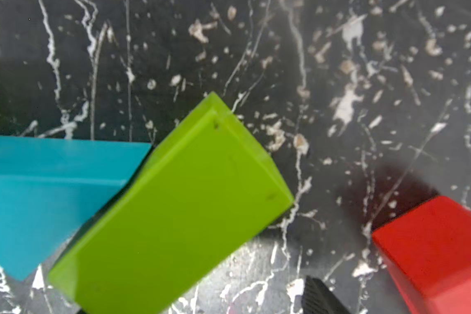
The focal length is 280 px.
Input: Please state the horizontal and vertical adjustment that aligns the gripper's axis with the red brick. (in cm)
Output: right: 6.8, then up: 2.3
Input: How far is the red brick from me, looking through this camera? (in cm)
Output: 7.6
